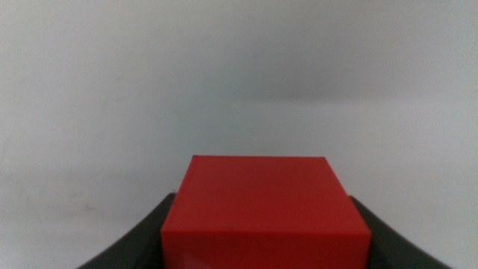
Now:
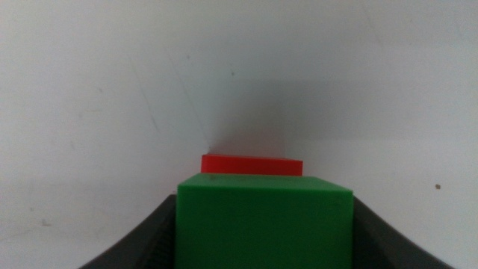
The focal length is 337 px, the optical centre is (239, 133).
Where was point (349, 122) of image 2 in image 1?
[402, 106]
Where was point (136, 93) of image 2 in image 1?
[160, 81]
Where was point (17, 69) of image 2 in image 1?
[40, 60]
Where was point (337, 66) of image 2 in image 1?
[390, 38]
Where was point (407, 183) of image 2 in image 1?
[465, 172]
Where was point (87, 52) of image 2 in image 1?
[105, 39]
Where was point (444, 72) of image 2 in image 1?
out of view
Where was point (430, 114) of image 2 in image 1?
out of view
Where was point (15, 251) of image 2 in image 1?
[66, 231]
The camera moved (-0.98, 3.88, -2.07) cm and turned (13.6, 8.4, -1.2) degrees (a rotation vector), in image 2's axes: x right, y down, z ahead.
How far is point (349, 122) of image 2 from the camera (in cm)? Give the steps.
Match in image 1: (402, 106)
Lens distortion: small
Corrected for the turn = (402, 106) rotated by (-13.6, -8.4, 1.2) degrees = (345, 189)
Shift in y = 189 - 122 = 67 px
Pixels from centre = 189 - 133 = 56 px
Depth = (focal length * move down - pixels from centre * move ahead) / shift = (337 * 3.88 - 56 * (-2.07)) / 67 = (1307.56 - (-115.92)) / 67 = 1423.48 / 67 = 21.2 cm
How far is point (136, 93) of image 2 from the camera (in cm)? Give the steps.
Match in image 1: (160, 81)
Lens distortion: small
Corrected for the turn = (160, 81) rotated by (-13.6, -8.4, 1.2) degrees = (107, 159)
Shift in y = 159 - 93 = 66 px
Pixels from centre = 159 - 133 = 26 px
Depth = (focal length * move down - pixels from centre * move ahead) / shift = (337 * 3.88 - 26 * (-2.07)) / 66 = (1307.56 - (-53.82)) / 66 = 1361.38 / 66 = 20.6 cm
